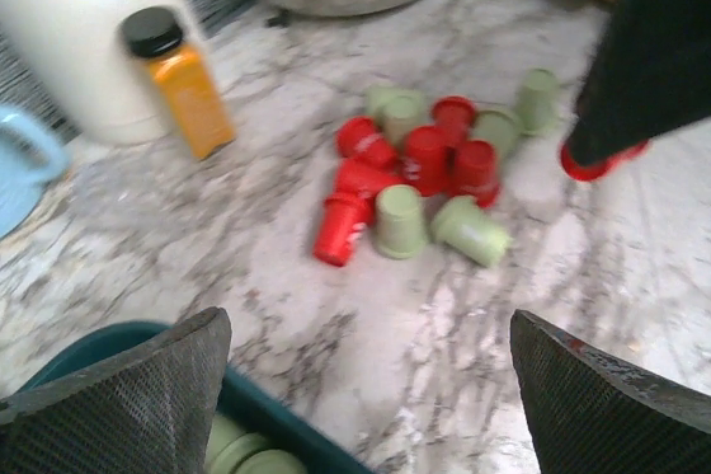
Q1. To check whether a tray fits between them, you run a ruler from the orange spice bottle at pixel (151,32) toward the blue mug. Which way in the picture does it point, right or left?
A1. Left

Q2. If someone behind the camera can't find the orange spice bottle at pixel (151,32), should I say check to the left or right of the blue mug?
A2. Right

